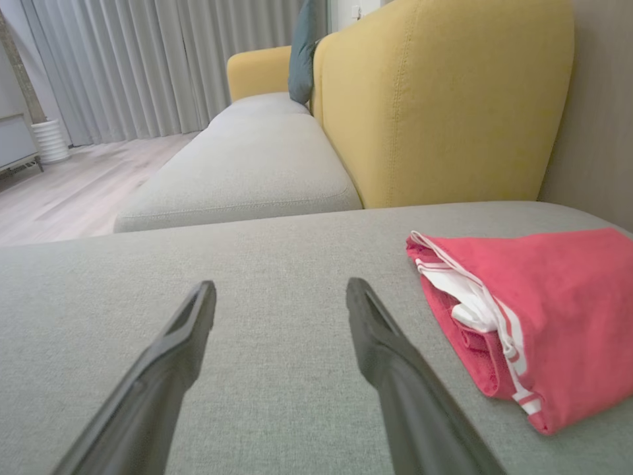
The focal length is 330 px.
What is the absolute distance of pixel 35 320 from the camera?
297mm

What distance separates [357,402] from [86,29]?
14.441 feet

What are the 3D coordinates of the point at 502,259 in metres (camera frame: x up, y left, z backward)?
(-0.019, -0.155, -0.290)

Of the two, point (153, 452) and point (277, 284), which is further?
point (277, 284)

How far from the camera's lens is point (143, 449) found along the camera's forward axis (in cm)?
5.5

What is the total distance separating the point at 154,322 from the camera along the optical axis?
11.27 inches

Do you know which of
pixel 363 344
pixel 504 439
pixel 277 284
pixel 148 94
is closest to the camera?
pixel 363 344

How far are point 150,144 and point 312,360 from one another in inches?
143.97

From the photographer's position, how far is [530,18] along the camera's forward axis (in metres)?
0.53

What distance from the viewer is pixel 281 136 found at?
1125mm

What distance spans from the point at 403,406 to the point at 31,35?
4.76 metres

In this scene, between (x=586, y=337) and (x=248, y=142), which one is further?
(x=248, y=142)

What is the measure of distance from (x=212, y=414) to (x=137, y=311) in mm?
149

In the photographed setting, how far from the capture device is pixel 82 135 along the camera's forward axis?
11.733ft

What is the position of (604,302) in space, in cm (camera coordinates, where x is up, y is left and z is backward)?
(-4.7, -20.8, -24.9)

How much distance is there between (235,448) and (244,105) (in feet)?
7.60

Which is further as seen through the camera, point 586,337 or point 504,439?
point 586,337

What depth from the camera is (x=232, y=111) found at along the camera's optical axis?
6.569 feet

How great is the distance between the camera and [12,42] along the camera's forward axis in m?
2.56

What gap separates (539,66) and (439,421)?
66.0 cm

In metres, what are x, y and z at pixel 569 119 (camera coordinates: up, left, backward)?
(0.198, -0.423, -0.599)

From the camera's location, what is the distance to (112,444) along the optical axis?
0.05m

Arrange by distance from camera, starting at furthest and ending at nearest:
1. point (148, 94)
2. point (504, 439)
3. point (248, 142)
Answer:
point (148, 94), point (248, 142), point (504, 439)
